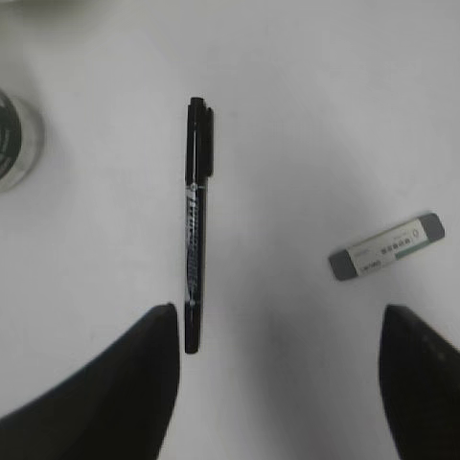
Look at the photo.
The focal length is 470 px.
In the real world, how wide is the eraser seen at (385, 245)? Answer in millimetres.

17 mm

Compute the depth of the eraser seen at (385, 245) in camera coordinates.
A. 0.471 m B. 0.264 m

B

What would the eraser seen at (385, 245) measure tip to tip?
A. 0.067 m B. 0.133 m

A

